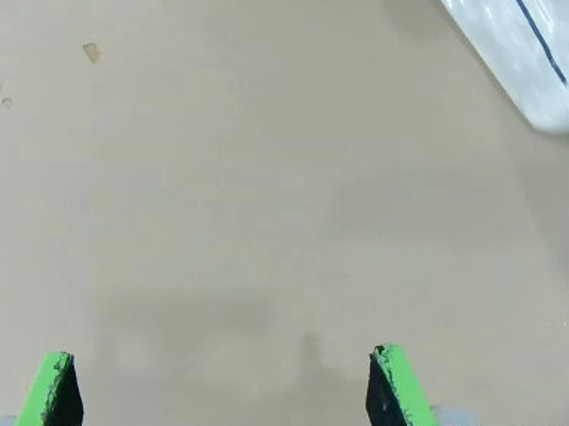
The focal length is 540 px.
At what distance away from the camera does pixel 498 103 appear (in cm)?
25.7

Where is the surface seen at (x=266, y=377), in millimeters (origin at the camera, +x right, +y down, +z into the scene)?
(-7, 77, 243)

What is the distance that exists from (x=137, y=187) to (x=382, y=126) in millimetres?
122

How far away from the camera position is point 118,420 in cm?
24.0

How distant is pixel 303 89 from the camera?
258 millimetres

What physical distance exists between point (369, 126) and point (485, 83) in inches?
2.64

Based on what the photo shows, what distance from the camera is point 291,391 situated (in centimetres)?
24.2

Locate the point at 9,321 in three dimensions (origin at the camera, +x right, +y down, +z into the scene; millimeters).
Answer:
(-139, 57, 245)

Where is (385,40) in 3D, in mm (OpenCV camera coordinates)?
(52, -87, 261)

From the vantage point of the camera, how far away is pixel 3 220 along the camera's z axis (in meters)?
0.25

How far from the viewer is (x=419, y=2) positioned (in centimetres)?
26.4

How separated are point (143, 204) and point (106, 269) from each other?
0.120 ft

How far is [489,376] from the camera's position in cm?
24.2

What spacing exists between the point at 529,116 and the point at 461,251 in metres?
0.08

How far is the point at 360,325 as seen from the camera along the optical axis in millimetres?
245

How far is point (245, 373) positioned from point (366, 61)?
162 millimetres

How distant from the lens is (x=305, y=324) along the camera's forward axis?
24.6 centimetres

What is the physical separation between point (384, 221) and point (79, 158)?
6.01 inches
